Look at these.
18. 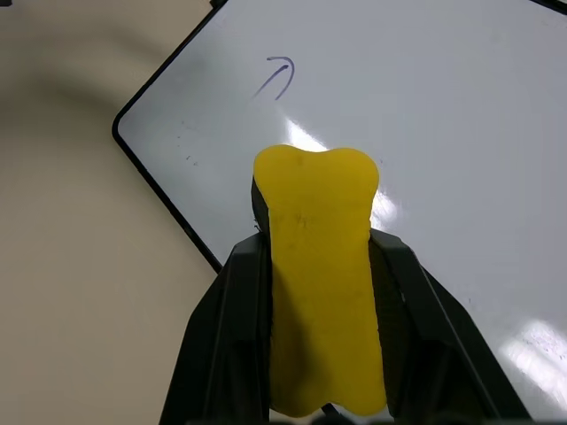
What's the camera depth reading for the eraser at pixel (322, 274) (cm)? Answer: The depth is 8.5 centimetres.
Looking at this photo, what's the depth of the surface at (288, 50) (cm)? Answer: Depth: 19.9 centimetres.
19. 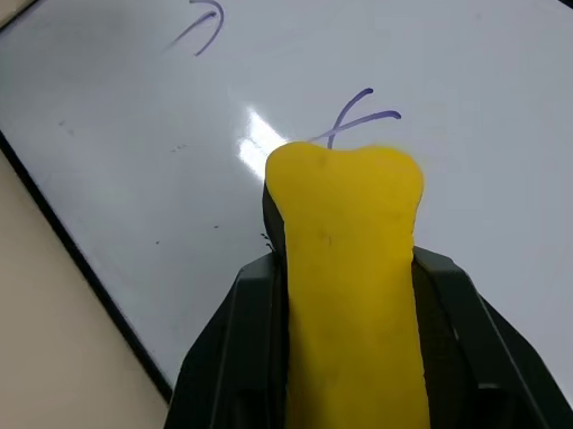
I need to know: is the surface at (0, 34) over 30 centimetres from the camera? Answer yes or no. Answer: No.
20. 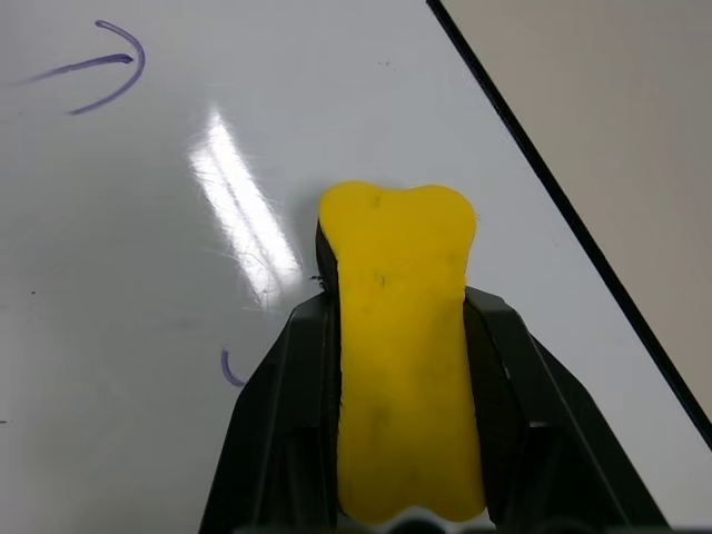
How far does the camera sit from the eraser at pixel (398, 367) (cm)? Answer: It's roughly 8.0 centimetres from the lens.
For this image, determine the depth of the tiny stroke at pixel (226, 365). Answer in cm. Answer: I'd estimate 10.7 centimetres.
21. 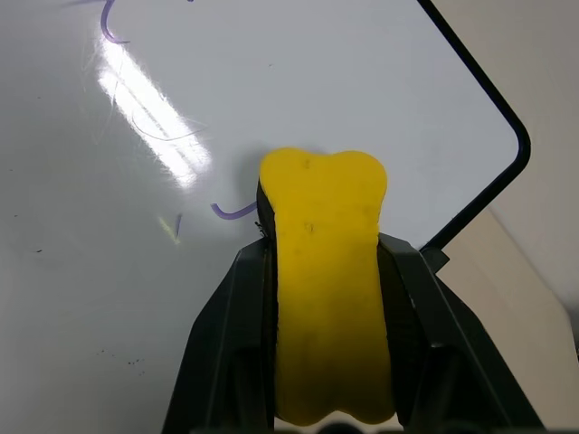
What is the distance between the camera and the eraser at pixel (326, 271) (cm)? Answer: Approximately 7.9 centimetres.
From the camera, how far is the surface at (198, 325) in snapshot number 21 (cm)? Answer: Its depth is about 6.5 centimetres.
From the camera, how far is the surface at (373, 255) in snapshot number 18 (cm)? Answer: It's roughly 8.7 centimetres from the lens.
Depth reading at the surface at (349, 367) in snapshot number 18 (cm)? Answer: I'd estimate 8.1 centimetres.
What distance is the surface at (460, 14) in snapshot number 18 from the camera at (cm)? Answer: 17.3 centimetres from the camera.
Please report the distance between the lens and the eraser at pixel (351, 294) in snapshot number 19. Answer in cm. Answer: Roughly 8.3 centimetres from the viewpoint.
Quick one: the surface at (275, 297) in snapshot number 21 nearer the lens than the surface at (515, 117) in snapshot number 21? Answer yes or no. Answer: Yes.
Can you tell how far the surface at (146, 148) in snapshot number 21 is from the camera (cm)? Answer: Looks like 10.4 centimetres.
